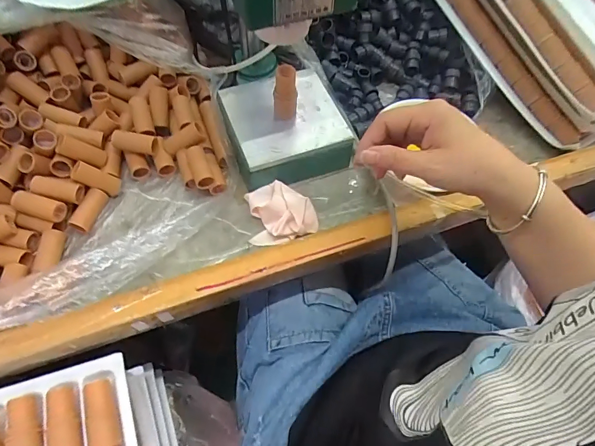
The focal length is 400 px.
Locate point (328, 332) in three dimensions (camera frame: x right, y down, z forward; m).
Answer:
(0.035, 0.123, 0.452)

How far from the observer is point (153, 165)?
0.46 meters

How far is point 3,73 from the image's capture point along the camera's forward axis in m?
0.45

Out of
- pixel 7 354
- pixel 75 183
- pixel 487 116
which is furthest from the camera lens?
pixel 487 116

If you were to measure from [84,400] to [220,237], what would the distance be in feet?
0.62

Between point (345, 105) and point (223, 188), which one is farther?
point (345, 105)

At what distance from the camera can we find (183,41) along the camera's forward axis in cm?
49.0

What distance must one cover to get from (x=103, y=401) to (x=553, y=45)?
0.60 m

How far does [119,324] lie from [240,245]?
0.443 ft

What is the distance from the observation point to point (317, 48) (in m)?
0.51

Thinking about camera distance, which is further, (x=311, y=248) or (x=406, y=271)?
(x=406, y=271)

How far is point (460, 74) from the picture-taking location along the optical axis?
0.52m

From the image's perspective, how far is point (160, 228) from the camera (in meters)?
0.41

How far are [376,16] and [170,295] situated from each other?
0.44 meters

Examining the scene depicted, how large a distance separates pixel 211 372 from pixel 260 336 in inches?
20.80

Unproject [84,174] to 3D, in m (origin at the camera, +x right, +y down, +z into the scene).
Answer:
(-0.225, -0.051, 0.423)

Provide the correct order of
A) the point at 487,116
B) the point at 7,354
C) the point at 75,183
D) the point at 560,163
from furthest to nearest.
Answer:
the point at 487,116, the point at 560,163, the point at 75,183, the point at 7,354

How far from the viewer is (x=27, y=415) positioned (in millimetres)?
335

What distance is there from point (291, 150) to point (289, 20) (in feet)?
0.47

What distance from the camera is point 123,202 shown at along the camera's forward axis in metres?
0.44

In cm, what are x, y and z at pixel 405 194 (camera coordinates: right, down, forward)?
(12.1, -3.2, 44.9)

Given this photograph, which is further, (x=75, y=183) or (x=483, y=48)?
(x=483, y=48)

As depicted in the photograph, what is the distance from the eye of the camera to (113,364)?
0.37 meters
